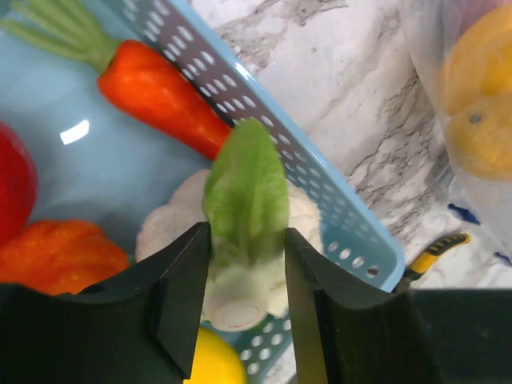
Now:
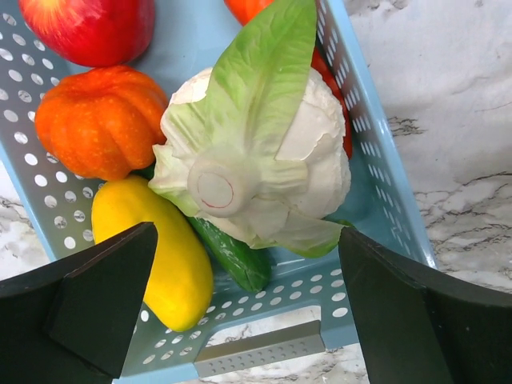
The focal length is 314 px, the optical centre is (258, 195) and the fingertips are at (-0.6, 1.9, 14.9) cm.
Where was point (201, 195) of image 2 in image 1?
[227, 324]
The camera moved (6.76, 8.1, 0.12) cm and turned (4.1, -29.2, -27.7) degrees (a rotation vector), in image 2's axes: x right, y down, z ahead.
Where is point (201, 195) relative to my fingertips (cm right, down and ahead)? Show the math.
In image 1: (227, 324)
Lens distortion: small
Without the rotation = (227, 324) rotated by (-4.1, 29.2, 27.7) degrees = (320, 363)
Parallax in y = 363 - 195 = 168 px
Pixels from centre = 363 - 195 = 168 px
Depth = (focal length × move down - pixels from centre × move ahead) / parallax = (314 × 8.1 - 168 × 0.12) / 168 = (2543.4 - 20.16) / 168 = 2523.24 / 168 = 15.0 cm
Right of the camera = (x - centre x) × depth / focal length = (201 - 258) × 15.0 / 314 = -2.7 cm
Down from the camera = (y - centre y) × depth / focal length = (195 - 195) × 15.0 / 314 = 0.0 cm
Offset = (right, down, depth) - fingertips = (-2.7, 0.0, 15.0) - (-0.6, 1.9, 14.9) = (-2.1, -1.9, 0.1) cm
Between the fingers? no
